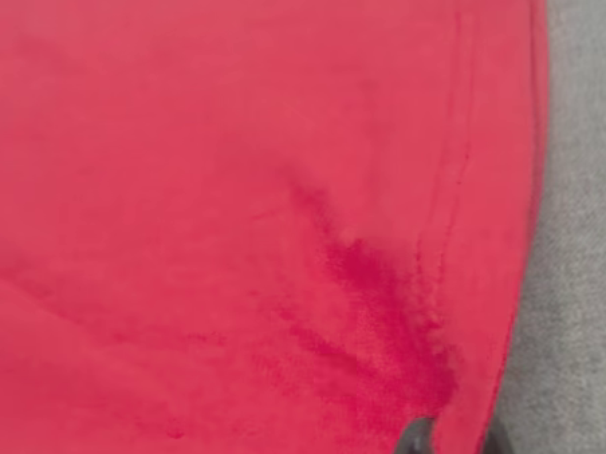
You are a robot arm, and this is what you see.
the surface at 184,109 depth value: 19.3 centimeters
the surface at 246,55 depth value: 19.8 centimeters
the surface at 524,145 depth value: 12.6 centimeters
the surface at 51,356 depth value: 14.8 centimeters
the surface at 14,139 depth value: 22.3 centimeters
the surface at 279,145 depth value: 16.3 centimeters
